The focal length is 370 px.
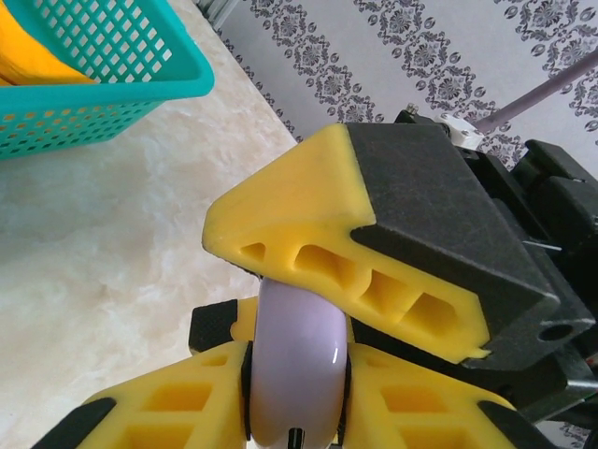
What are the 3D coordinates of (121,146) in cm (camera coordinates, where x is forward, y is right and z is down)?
(33.0, -15.4, -7.3)

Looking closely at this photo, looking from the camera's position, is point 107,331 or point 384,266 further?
point 107,331

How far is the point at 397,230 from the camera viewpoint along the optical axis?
0.206ft

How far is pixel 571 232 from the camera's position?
0.084 meters

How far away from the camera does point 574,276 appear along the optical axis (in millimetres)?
89

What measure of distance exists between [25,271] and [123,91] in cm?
12.9

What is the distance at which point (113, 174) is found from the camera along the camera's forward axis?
310mm

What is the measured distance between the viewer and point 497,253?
0.211ft

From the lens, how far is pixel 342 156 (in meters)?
0.076

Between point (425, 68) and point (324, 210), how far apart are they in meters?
0.546

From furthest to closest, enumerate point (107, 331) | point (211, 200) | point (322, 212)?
point (211, 200) > point (107, 331) > point (322, 212)

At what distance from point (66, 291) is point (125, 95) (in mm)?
132

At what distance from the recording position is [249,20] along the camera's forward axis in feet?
2.030

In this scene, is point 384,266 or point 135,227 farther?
point 135,227

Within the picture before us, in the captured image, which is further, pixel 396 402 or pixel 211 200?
pixel 211 200

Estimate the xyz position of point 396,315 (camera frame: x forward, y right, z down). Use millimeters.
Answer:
(75, 21, 18)

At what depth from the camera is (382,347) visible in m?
0.131

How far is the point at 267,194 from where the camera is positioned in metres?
0.079

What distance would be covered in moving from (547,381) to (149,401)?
0.083 metres

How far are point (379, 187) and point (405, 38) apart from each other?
1.793ft

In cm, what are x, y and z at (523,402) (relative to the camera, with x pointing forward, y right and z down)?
(8.5, 5.4, 4.1)

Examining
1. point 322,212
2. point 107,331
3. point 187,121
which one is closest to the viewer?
point 322,212
